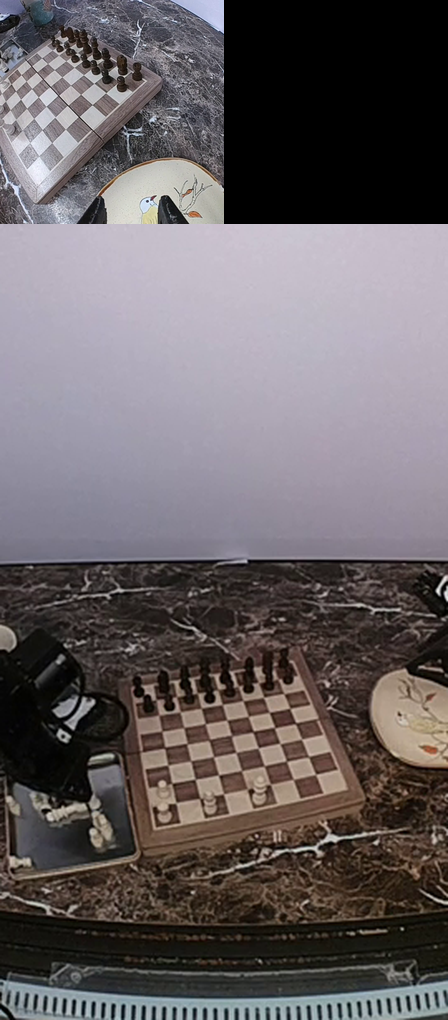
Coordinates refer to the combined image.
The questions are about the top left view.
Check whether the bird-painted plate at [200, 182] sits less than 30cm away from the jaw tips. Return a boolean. true
